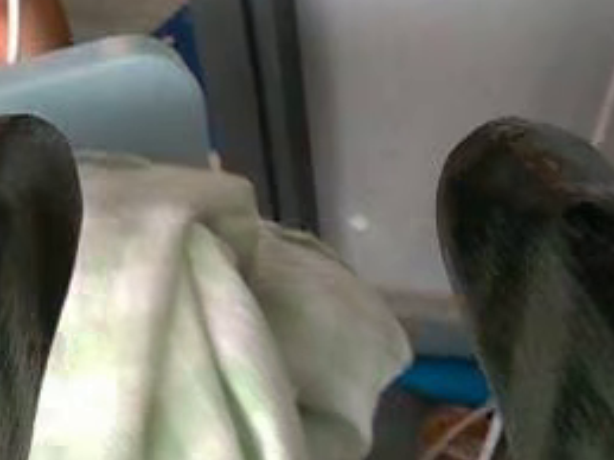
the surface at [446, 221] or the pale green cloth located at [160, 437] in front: surface at [446, 221]
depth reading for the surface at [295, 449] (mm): 232
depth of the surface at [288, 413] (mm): 235
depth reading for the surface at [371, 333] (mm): 326
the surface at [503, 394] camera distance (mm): 96
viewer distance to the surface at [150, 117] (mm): 458
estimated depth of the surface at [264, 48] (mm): 832
